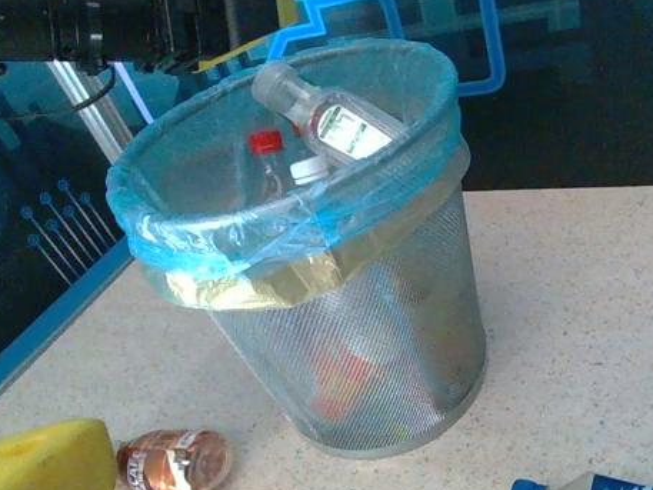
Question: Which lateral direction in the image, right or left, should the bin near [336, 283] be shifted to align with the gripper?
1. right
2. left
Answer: 1. right

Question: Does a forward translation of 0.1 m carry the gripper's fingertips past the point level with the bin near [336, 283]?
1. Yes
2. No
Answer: 2. No

